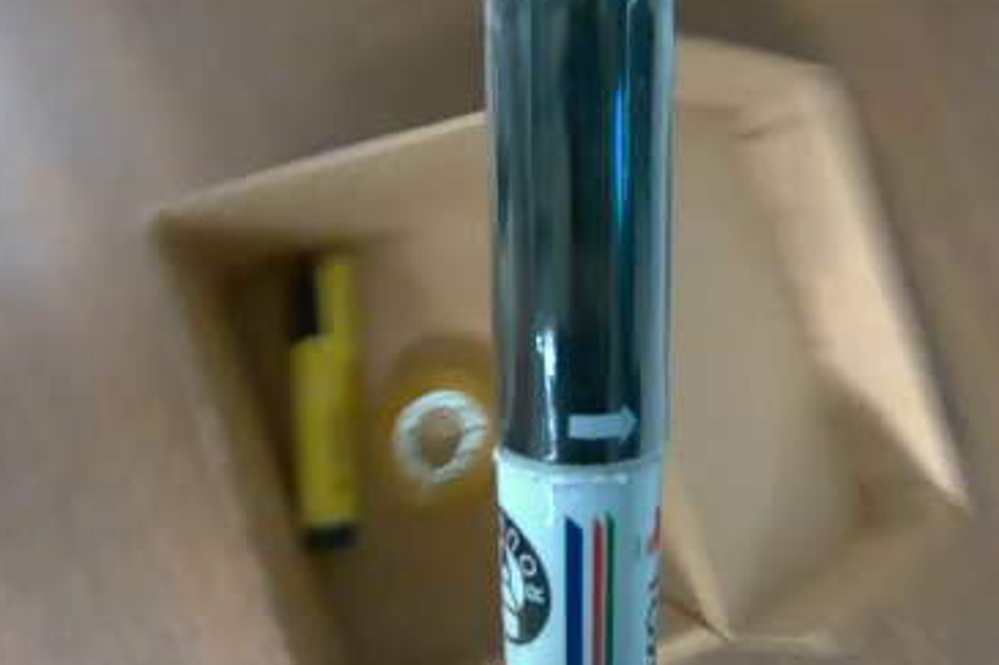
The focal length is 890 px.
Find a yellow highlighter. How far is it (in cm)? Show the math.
Position in the image: (327, 351)
Edge pixels: (324, 258), (324, 548)
Size in the image = 548 − 258 = 290 px
Actual size ≈ 12.0 cm
Distance from the camera = focal length × actual size / size in the image = 890 × 12.0 / 290 = 36.8 cm
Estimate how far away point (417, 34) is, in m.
0.386
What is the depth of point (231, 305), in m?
0.366
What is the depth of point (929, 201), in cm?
41.8
